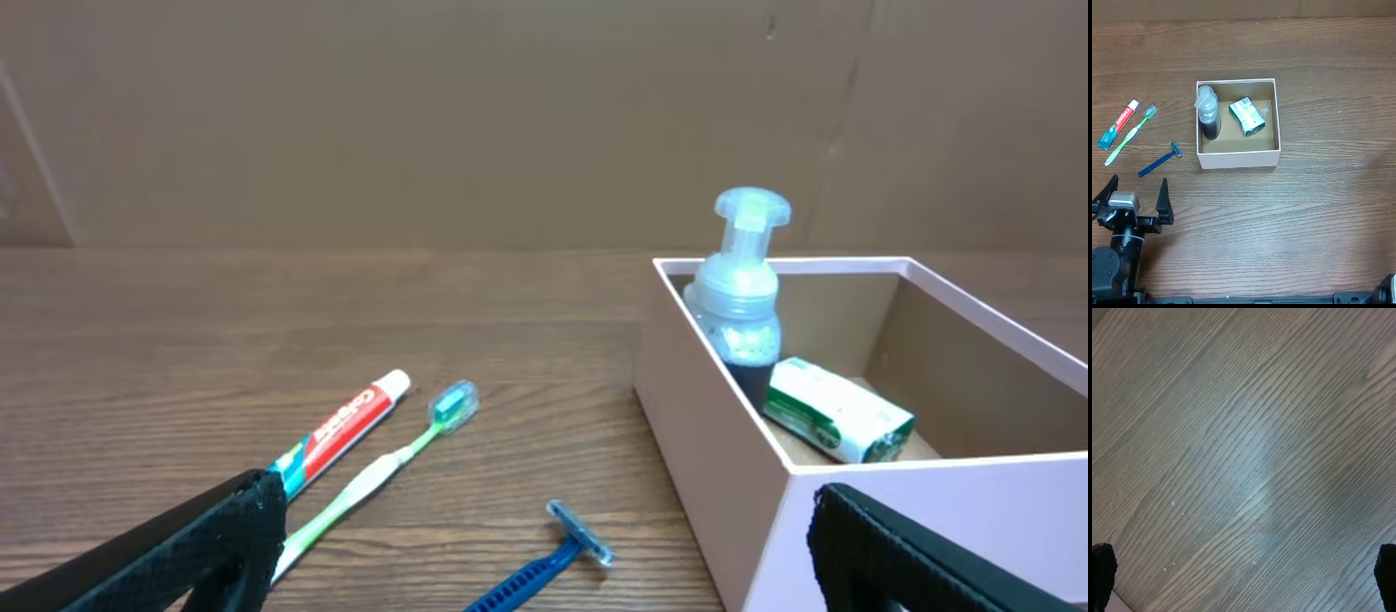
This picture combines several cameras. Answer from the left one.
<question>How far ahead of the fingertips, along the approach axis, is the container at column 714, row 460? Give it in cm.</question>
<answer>Around 13.1 cm to go.</answer>
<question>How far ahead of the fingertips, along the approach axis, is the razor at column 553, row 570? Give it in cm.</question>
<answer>Around 11.3 cm to go.</answer>
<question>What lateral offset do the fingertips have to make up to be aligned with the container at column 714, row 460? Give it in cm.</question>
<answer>Maybe 8.0 cm right.</answer>
